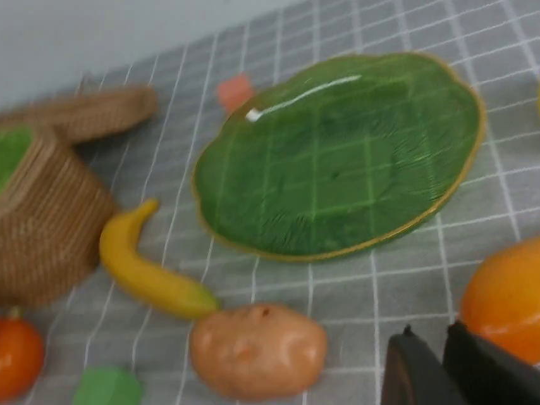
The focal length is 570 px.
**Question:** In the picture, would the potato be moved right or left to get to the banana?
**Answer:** Left

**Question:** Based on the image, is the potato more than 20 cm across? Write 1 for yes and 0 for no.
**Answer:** 0

